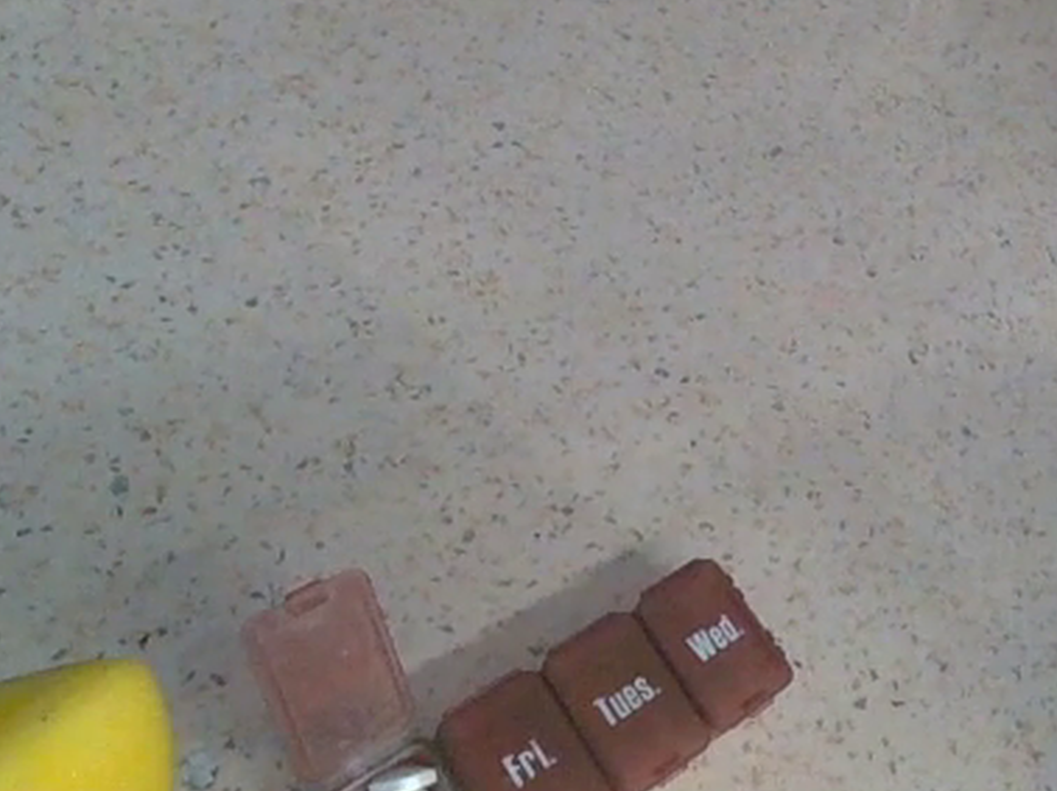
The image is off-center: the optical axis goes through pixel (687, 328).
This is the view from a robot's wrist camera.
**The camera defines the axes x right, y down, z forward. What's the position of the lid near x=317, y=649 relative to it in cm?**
-7.6, 6.6, 22.3

